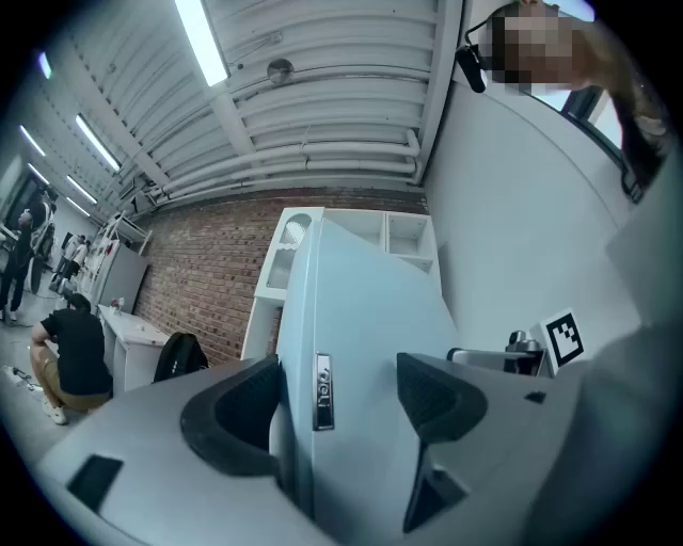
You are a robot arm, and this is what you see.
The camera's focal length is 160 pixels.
How far apart, point to point, are the spot at pixel <455, 305> and the spot at pixel <356, 211>? Measure in millimeters.
Answer:
878 mm
What's nearer the camera in this picture, the spot at pixel <455, 305> or the spot at pixel <450, 225>?
Answer:
the spot at pixel <455, 305>
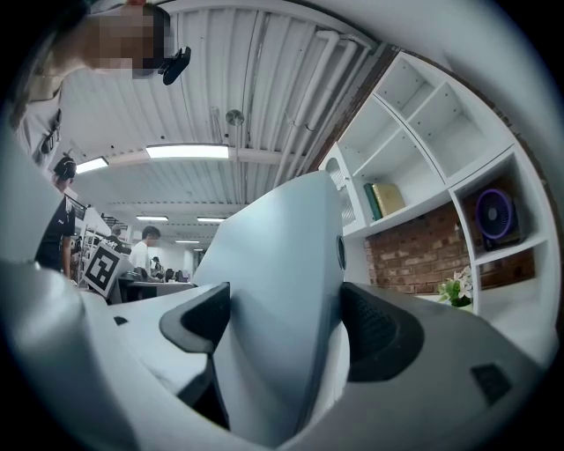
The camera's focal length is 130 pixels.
How far apart, point to point, are the spot at pixel <302, 107> and the spot at pixel <373, 135>? Measure in millimeters.
Answer:
786 mm
What's nearer the camera in this picture, the spot at pixel <164, 248> or the spot at pixel <217, 128>?
Answer:
the spot at pixel <217, 128>
